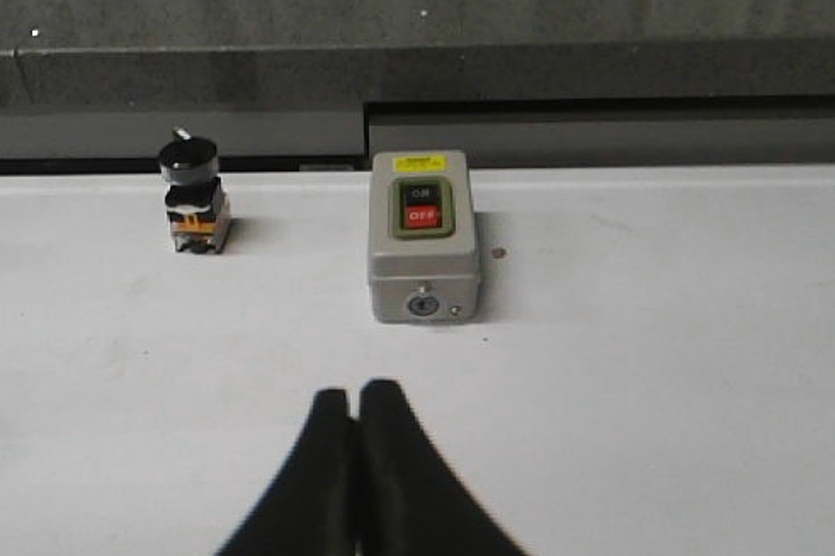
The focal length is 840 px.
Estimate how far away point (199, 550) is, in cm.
35.4
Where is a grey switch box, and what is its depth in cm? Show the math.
Position in the image: (420, 240)
Endpoints: (369, 237), (475, 237)
Apparent size = 475 - 369 = 106 px
Actual size: about 5.5 cm
Distance from the camera = focal length * actual size / apparent size = 840 * 5.5 / 106 = 43.6 cm
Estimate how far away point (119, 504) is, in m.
0.373
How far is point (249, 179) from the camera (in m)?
0.580
